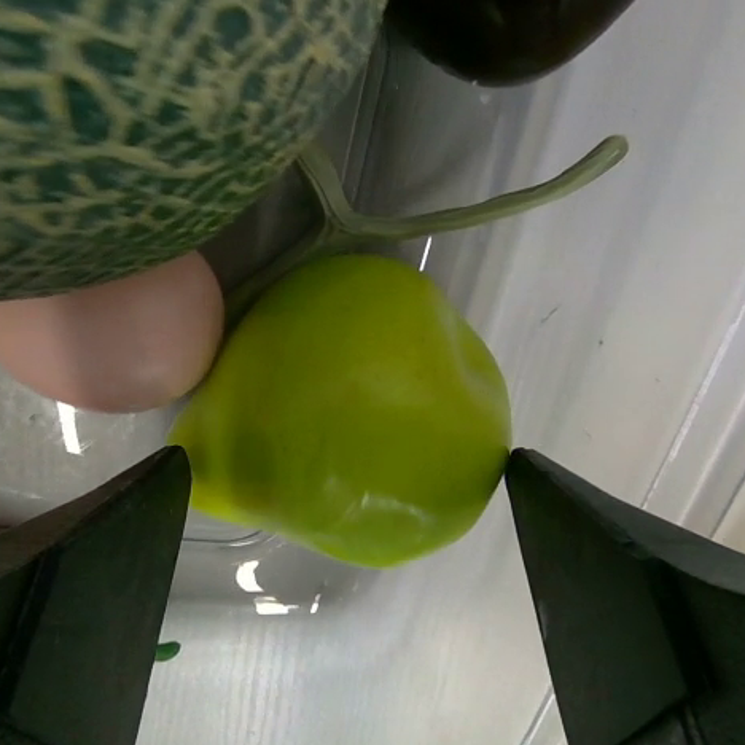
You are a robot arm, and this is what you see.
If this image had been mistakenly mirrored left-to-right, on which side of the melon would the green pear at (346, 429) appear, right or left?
left
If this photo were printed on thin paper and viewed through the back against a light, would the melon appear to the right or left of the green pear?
right
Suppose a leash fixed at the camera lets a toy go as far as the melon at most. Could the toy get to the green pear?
no
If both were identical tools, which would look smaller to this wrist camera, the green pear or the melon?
the green pear
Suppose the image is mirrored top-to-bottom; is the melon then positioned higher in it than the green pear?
no
